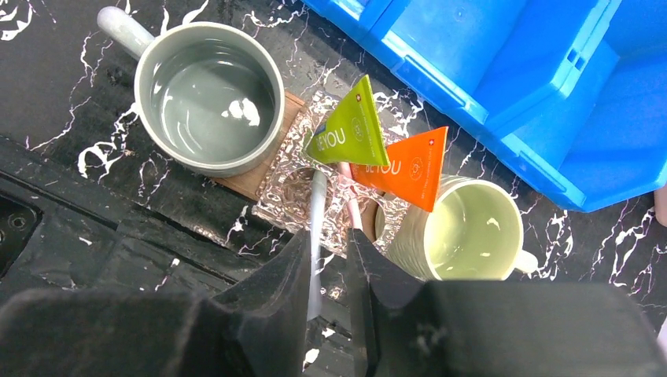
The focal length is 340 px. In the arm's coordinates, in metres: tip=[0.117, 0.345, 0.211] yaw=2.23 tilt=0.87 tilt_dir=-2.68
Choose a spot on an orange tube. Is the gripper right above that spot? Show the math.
Orange tube: at (408, 178)
Where the gripper would land: (292, 214)
Offset right in the image ≈ 0.063 m
Offset up in the image ≈ 0.023 m
Image right, in the arm's axes = (cos(yaw), sin(yaw)) = (cos(2.23), sin(2.23)) = (-0.612, 0.790)
Image up, in the arm's axes = (-sin(yaw), cos(yaw)) = (-0.790, -0.612)
Move = offset right × image right + offset up × image up = 0.063 × (-0.612, 0.790) + 0.023 × (-0.790, -0.612) = (-0.057, 0.036) m
Goal = tip + move = (0.117, 0.345) + (-0.057, 0.036) = (0.060, 0.381) m
Distance to move = √((-0.057)² + 0.036²) = 0.067 m
Lined up (within 0.02 m)? 0.067 ≥ 0.02, so no
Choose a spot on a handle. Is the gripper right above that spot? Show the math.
Handle: at (116, 23)
Where the gripper would land: (292, 214)
Offset right in the image ≈ -0.105 m
Offset up in the image ≈ 0.118 m
Image right, in the arm's axes = (cos(yaw), sin(yaw)) = (cos(2.23), sin(2.23)) = (-0.612, 0.790)
Image up, in the arm's axes = (-sin(yaw), cos(yaw)) = (-0.790, -0.612)
Move = offset right × image right + offset up × image up = -0.105 × (-0.612, 0.790) + 0.118 × (-0.790, -0.612) = (-0.029, -0.155) m
Goal = tip + move = (0.117, 0.345) + (-0.029, -0.155) = (0.088, 0.190) m
Distance to move = √((-0.029)² + (-0.155)²) = 0.158 m
Lined up (within 0.02 m)? 0.158 ≥ 0.02, so no
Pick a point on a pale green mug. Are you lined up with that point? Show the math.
Pale green mug: at (457, 243)
Where the gripper would land: (292, 214)
Offset right in the image ≈ 0.165 m
Offset up in the image ≈ -0.038 m
Image right, in the arm's axes = (cos(yaw), sin(yaw)) = (cos(2.23), sin(2.23)) = (-0.612, 0.790)
Image up, in the arm's axes = (-sin(yaw), cos(yaw)) = (-0.790, -0.612)
Move = offset right × image right + offset up × image up = 0.165 × (-0.612, 0.790) + (-0.038) × (-0.790, -0.612) = (-0.071, 0.154) m
Goal = tip + move = (0.117, 0.345) + (-0.071, 0.154) = (0.046, 0.499) m
Distance to move = √((-0.071)² + 0.154²) = 0.170 m
Lined up (within 0.02 m)? 0.170 ≥ 0.02, so no
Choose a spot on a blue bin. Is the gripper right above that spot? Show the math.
Blue bin: at (540, 71)
Where the gripper would land: (292, 214)
Offset right in the image ≈ 0.221 m
Offset up in the image ≈ 0.119 m
Image right, in the arm's axes = (cos(yaw), sin(yaw)) = (cos(2.23), sin(2.23)) = (-0.612, 0.790)
Image up, in the arm's axes = (-sin(yaw), cos(yaw)) = (-0.790, -0.612)
Move = offset right × image right + offset up × image up = 0.221 × (-0.612, 0.790) + 0.119 × (-0.790, -0.612) = (-0.229, 0.102) m
Goal = tip + move = (0.117, 0.345) + (-0.229, 0.102) = (-0.112, 0.447) m
Distance to move = √((-0.229)² + 0.102²) = 0.251 m
Lined up (within 0.02 m)? 0.251 ≥ 0.02, so no
